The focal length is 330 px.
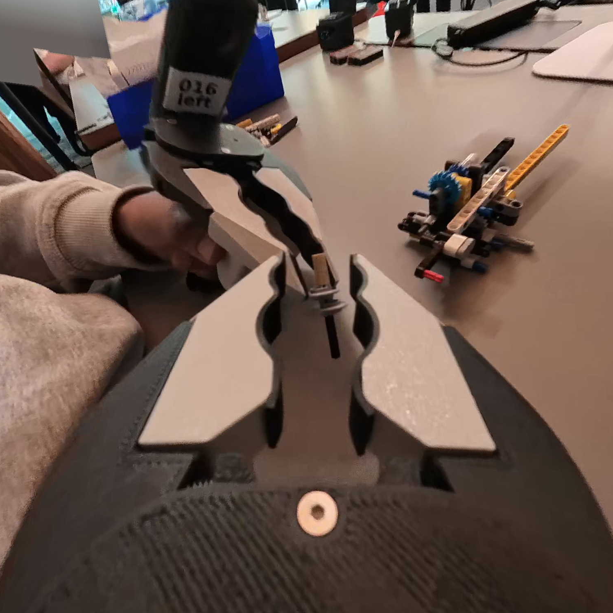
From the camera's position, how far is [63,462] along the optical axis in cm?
6.4

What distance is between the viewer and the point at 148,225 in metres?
0.257

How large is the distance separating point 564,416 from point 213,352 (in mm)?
165

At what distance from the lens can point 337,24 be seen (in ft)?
2.072

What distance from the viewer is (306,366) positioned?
0.214 metres

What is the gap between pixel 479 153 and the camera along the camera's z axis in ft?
0.993

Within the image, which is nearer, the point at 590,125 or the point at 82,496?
the point at 82,496

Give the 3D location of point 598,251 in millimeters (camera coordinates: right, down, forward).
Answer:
(186, -36, 201)

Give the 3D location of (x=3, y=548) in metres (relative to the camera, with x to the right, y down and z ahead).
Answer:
(-0.124, 0.098, 0.147)

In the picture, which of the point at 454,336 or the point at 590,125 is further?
the point at 590,125

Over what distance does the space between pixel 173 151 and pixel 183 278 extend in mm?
146

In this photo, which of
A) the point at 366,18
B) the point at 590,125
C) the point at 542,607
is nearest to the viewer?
the point at 542,607

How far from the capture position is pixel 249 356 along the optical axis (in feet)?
0.275

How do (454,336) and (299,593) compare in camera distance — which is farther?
(454,336)

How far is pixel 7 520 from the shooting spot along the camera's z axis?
0.152 metres

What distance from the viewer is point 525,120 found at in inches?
12.36

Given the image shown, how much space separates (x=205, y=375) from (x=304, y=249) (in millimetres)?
118

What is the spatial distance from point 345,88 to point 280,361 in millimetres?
499

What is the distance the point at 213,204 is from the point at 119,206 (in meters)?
0.155

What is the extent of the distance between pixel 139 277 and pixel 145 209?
0.343ft

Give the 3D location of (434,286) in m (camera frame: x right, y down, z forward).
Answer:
(0.088, -0.015, 0.222)

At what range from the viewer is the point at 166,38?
0.182m

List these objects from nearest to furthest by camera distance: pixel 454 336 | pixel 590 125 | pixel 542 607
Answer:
pixel 542 607
pixel 454 336
pixel 590 125
